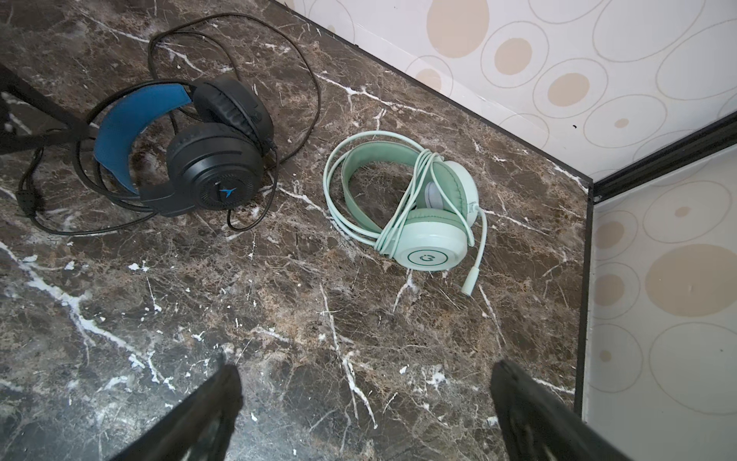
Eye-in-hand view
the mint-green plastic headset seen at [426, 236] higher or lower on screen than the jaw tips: higher
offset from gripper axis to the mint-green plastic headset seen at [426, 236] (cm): right by 7.1, down by 5.7
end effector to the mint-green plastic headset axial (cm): 20.4
